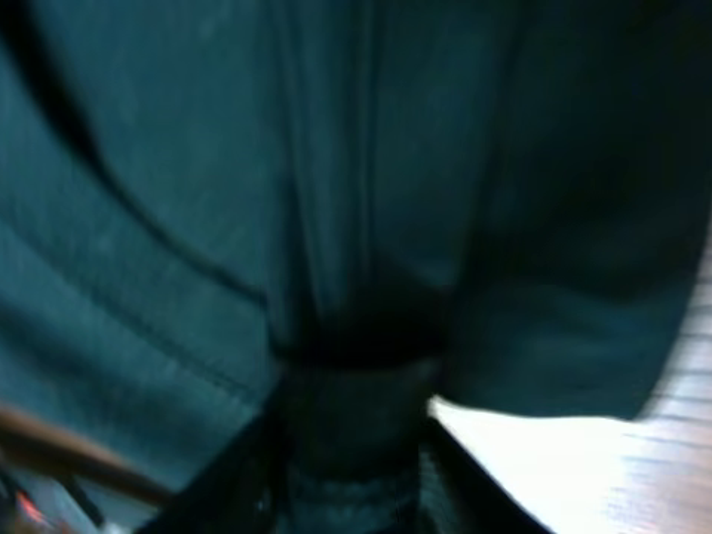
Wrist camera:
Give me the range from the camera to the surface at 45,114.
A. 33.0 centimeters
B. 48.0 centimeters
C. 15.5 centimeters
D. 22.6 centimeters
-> C.
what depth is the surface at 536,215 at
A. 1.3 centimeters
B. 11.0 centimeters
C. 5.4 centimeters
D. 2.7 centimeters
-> B.
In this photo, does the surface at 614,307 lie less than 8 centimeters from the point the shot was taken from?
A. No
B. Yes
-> A.
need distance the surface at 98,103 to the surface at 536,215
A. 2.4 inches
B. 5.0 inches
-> B.
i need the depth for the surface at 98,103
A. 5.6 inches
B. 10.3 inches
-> A.
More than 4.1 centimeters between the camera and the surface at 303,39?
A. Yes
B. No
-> A.
